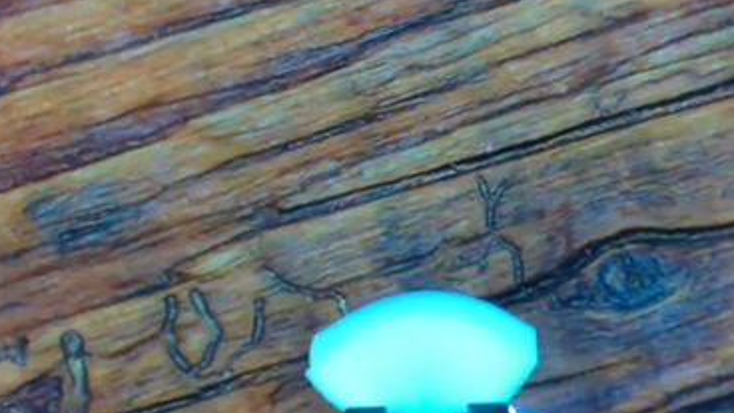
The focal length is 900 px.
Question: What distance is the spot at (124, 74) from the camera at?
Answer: 28.5cm

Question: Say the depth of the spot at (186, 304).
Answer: 28.9cm

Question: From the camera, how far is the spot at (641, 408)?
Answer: 28.3cm

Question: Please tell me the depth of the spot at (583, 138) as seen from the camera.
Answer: 27.9cm

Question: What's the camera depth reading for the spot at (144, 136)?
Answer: 28.6cm

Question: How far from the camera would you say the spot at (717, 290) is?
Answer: 27.9cm

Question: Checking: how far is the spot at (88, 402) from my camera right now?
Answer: 29.2cm

